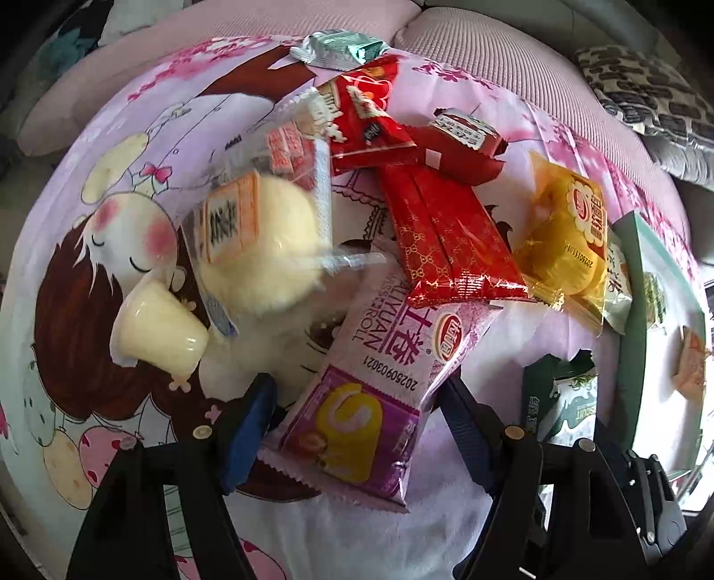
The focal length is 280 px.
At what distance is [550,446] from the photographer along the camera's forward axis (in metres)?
0.062

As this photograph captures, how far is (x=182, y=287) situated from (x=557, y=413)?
19.3 centimetres

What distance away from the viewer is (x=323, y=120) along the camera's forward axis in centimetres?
10.1

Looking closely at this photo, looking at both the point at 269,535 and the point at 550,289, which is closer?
the point at 269,535

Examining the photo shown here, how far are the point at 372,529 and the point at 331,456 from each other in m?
0.060

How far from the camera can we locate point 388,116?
0.097 metres

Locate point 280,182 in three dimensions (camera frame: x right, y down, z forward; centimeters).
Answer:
(-2.6, -4.3, 8.5)

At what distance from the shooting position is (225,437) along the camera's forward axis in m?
0.069

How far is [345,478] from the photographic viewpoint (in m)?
0.082

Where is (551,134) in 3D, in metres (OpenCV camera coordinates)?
(0.198, -0.174, 0.182)

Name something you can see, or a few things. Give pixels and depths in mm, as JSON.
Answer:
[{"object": "pale round cake", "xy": [262, 232], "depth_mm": 80}, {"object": "pink-purple Swiss-roll wrapper", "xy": [379, 369], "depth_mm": 88}]

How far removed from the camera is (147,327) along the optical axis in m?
0.087

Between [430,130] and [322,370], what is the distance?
12.3 cm

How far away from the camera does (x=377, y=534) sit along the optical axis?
0.099 metres

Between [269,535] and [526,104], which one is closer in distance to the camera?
[269,535]

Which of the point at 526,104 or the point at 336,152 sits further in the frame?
the point at 526,104

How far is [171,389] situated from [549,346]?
202 millimetres

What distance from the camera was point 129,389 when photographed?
0.102 meters
